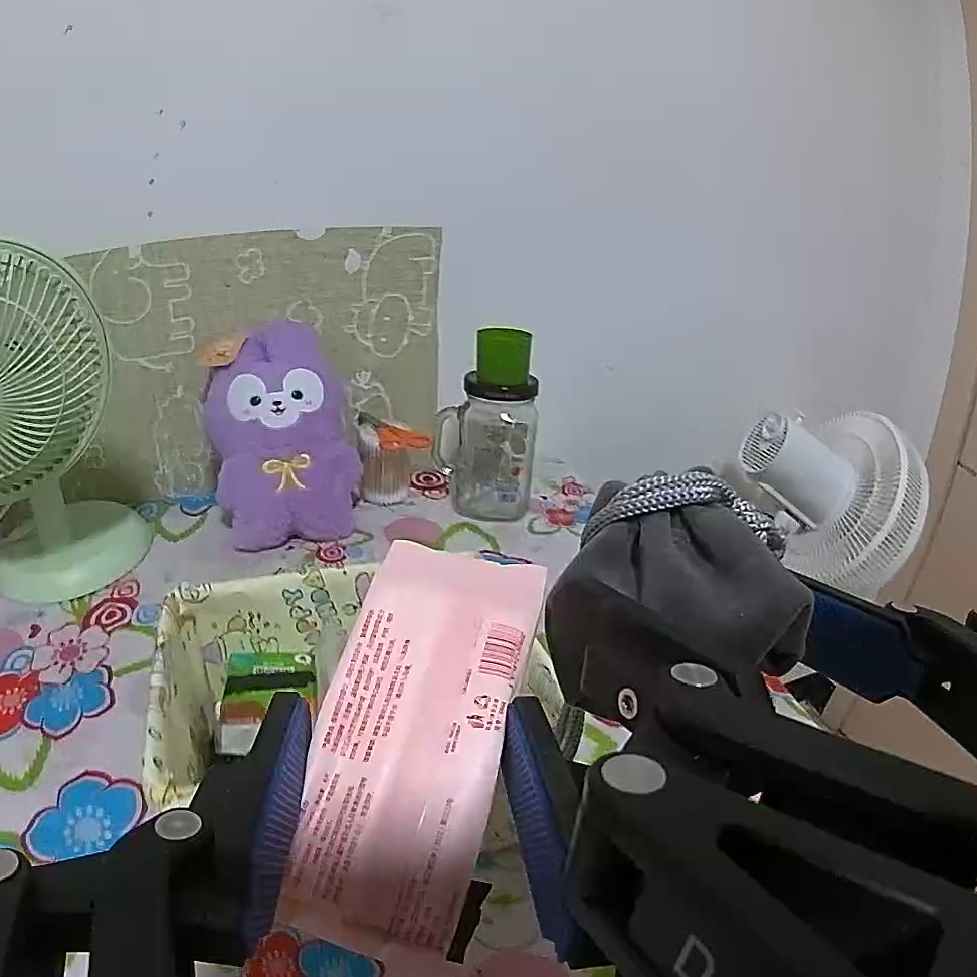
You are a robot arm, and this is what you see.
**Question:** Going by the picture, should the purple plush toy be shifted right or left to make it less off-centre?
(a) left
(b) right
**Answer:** (b) right

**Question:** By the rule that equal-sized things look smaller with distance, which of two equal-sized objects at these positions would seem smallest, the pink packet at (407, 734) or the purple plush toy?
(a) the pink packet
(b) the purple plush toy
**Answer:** (b) the purple plush toy

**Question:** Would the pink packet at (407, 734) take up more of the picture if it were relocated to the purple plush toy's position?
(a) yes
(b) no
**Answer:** (b) no

